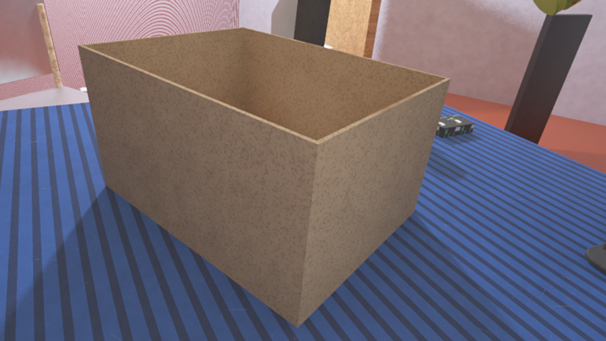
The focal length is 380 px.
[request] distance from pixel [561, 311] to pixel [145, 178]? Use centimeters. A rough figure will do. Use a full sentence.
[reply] The distance of pixel [561, 311] from pixel [145, 178] is about 55 cm.
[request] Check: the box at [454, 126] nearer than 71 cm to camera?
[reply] nope
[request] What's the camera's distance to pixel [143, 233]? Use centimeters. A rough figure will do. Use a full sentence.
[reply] Pixel [143, 233] sits 52 cm from the camera.
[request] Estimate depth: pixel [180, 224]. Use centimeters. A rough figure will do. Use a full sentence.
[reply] Looking through the camera, pixel [180, 224] is about 50 cm away.
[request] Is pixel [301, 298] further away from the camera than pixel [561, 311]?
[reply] nope
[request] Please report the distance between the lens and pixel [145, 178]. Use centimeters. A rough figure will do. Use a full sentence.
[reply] Judging by eye, pixel [145, 178] is 52 cm from the camera.
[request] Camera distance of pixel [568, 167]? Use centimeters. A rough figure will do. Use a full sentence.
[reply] The scene depth at pixel [568, 167] is 82 cm.
